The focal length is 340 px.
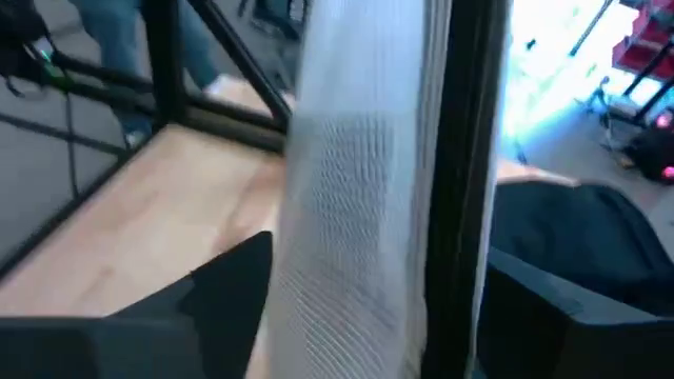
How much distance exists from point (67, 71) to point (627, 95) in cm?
475.0

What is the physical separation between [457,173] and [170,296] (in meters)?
0.061

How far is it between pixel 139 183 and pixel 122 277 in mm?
140

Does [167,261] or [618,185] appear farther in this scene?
[618,185]

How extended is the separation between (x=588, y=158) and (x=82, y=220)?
3.544 meters

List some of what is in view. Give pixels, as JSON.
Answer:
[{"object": "pale mesh", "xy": [358, 212]}]

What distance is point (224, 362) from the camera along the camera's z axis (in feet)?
0.231

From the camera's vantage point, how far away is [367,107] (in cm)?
8.2

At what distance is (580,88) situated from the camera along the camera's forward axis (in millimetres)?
3743

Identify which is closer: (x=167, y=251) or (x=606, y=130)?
(x=167, y=251)

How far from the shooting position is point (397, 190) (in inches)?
2.97

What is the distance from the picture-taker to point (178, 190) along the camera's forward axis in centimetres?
44.7

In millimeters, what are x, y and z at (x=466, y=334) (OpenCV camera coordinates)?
(28, 31, 72)

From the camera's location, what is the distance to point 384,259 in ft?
0.257

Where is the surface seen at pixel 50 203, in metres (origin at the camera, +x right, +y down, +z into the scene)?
(-0.333, 0.016, 0.395)

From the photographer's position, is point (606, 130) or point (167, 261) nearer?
point (167, 261)

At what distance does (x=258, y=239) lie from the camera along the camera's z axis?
0.317 feet

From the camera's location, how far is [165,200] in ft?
1.415
